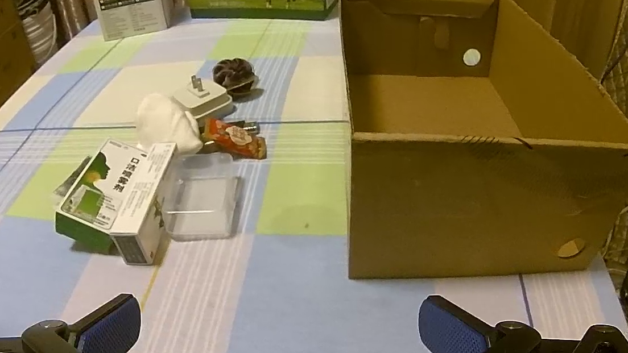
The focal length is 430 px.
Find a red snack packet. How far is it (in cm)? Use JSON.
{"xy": [225, 135], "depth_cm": 42.6}
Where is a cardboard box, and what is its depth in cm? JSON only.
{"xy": [507, 163], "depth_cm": 22.7}
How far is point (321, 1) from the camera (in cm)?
67.7
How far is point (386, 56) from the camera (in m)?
0.520
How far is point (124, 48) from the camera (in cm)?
70.3
